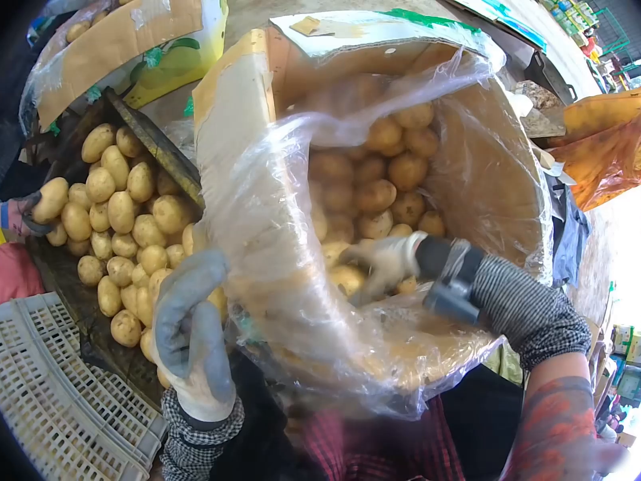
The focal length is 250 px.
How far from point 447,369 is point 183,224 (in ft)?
1.559

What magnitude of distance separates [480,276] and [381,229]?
0.980 ft

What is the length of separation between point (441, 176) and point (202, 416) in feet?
1.748

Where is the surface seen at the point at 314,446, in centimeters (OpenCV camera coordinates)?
(-1.7, 32.6, 29.0)

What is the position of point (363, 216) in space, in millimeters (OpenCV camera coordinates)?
(93, -54, 536)

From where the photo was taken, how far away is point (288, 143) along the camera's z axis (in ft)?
0.663

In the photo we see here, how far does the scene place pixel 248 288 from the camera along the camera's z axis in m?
0.251

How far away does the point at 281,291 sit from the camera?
21.9 cm

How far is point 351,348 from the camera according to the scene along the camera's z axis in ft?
0.693

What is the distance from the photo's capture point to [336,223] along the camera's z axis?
50.4 cm

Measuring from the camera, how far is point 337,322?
20.9 cm

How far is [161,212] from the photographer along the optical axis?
1.277ft

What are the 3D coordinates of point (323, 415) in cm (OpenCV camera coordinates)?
(-0.1, 31.4, 36.3)

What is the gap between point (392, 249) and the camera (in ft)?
1.055

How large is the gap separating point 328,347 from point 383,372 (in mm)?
66

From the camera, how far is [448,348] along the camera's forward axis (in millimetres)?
237
